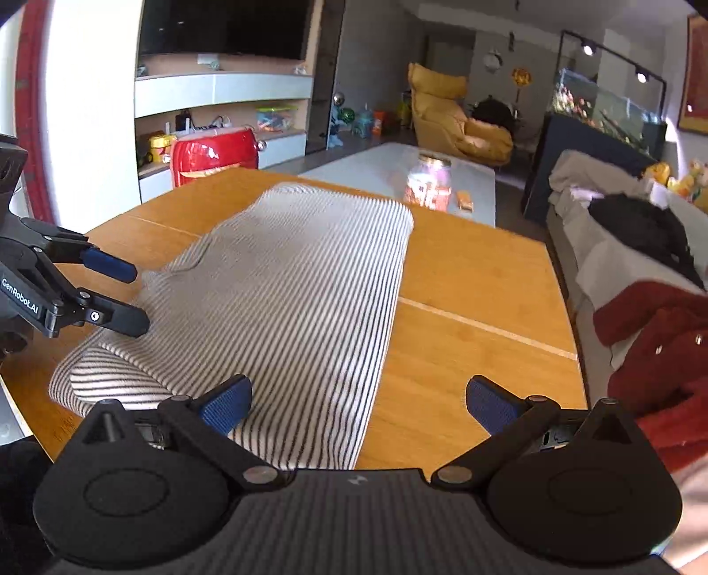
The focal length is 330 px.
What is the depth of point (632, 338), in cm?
63.1
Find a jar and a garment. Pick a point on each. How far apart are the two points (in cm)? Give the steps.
Jar: at (429, 188), depth ≈ 76.9 cm
Garment: at (635, 216), depth ≈ 94.1 cm
Offset in the image plane ≈ 93.6 cm
Depth offset = 94.1 − 76.9 = 17.2 cm
Distance = √(offset in the image plane² + depth offset²) = √(93.6² + 17.2²) = 95.2 cm
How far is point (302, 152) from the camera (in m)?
2.719
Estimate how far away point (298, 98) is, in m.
2.385
